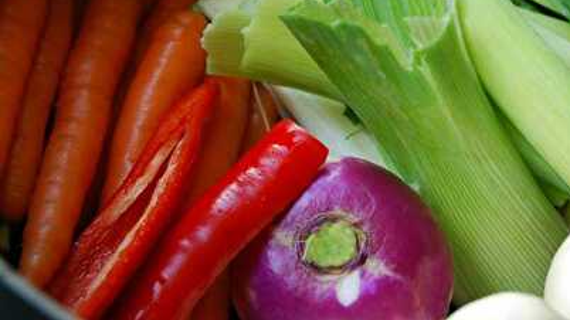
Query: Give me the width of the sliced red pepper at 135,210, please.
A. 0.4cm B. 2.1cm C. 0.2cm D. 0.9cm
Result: B. 2.1cm
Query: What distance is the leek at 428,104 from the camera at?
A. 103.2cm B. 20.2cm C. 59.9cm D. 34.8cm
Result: C. 59.9cm
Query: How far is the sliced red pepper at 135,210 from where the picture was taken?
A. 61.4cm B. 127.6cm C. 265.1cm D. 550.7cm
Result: A. 61.4cm
